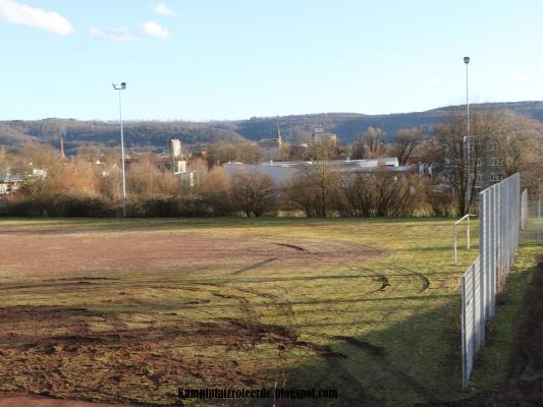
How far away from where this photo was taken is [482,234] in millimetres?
9324

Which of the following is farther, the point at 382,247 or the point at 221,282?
the point at 382,247

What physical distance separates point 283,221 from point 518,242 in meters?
18.7

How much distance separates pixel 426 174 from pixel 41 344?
37.7 m

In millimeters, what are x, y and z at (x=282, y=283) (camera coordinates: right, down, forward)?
(303, 2174, 15808)

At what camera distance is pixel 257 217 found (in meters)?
42.3

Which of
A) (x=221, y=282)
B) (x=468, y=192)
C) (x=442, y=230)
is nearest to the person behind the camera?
(x=221, y=282)

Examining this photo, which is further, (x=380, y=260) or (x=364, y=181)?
(x=364, y=181)

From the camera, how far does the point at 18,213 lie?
49.6 meters

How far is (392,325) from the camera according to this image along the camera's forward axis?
1112 centimetres

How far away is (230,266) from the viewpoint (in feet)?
63.2

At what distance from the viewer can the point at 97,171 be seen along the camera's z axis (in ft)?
201

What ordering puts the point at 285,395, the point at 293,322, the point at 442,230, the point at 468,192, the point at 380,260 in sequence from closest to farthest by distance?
the point at 285,395 → the point at 293,322 → the point at 380,260 → the point at 442,230 → the point at 468,192

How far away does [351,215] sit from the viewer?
136 feet

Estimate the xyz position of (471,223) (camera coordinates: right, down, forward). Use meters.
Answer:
(10.73, 1.07, 31.53)

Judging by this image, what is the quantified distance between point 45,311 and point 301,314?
230 inches

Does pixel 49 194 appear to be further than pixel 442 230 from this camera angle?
Yes

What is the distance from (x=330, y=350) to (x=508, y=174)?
3176 cm

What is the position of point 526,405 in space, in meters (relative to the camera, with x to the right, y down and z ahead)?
(3.18, 2.53, 7.35)

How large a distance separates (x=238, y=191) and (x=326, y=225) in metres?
11.3

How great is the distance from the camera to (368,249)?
22.5 metres

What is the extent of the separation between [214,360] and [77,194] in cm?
4248

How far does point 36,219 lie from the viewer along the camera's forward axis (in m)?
46.1
